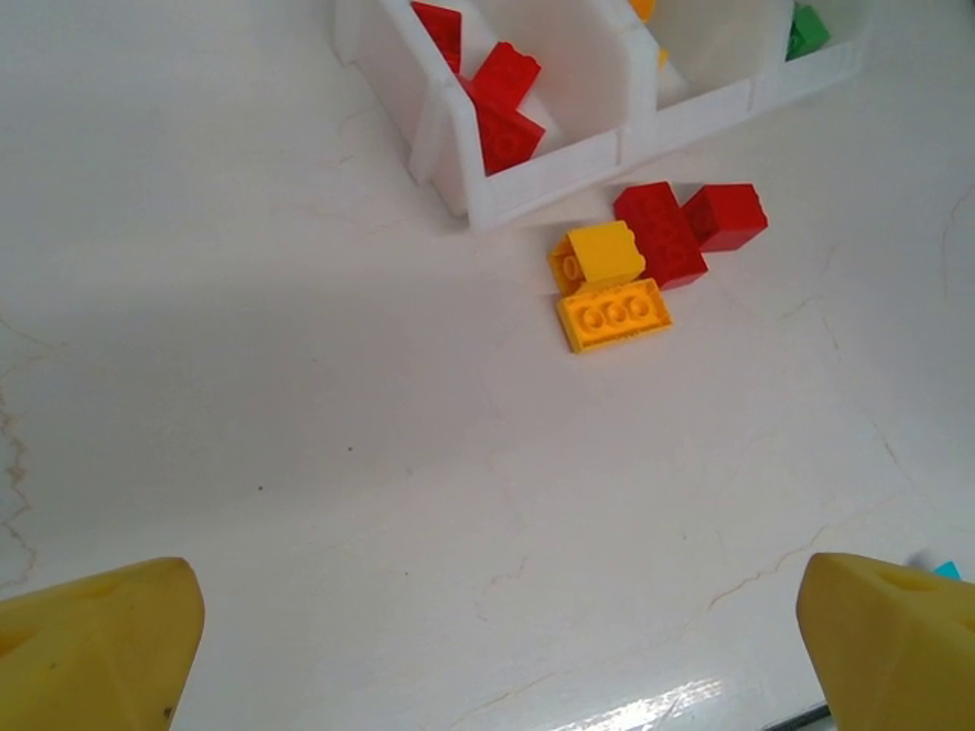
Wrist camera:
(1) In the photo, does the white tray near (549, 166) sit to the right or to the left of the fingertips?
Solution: right
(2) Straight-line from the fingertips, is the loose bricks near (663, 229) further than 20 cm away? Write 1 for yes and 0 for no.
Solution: 1
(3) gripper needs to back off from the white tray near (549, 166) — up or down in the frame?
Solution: down
